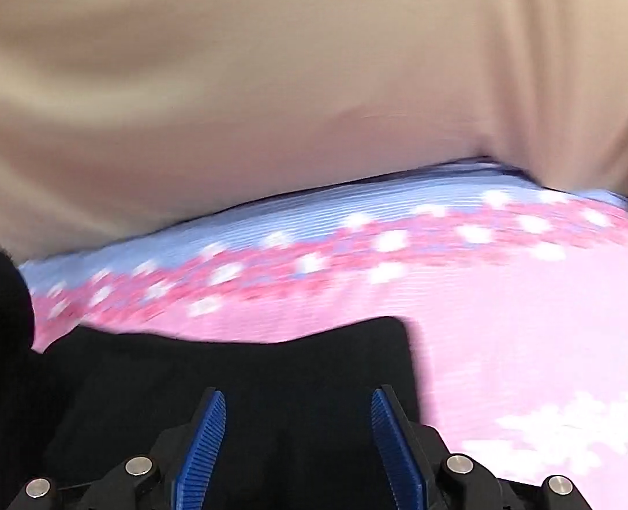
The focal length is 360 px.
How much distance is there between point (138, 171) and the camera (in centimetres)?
41.3

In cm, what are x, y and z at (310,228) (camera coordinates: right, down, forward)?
(-0.5, -3.4, 45.6)

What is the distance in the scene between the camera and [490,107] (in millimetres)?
386

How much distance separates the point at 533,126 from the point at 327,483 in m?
0.464

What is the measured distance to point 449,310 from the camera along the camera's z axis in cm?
30.0

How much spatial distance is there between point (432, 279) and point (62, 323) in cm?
46.9

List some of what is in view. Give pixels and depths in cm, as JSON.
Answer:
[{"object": "pants", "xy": [238, 370], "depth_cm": 26.5}]

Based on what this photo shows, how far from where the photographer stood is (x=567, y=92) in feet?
1.099

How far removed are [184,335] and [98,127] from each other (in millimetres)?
270

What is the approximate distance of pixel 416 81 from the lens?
0.358m

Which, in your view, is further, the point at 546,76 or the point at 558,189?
the point at 558,189

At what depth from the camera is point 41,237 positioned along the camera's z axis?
1.719ft

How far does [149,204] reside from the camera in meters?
0.480

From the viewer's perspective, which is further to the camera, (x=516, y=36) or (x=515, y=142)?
(x=515, y=142)

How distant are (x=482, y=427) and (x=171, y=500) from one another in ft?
0.697

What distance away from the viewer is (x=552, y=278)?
1.013ft

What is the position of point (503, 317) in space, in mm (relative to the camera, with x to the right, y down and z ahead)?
(167, 50, 280)

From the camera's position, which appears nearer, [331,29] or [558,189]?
[331,29]
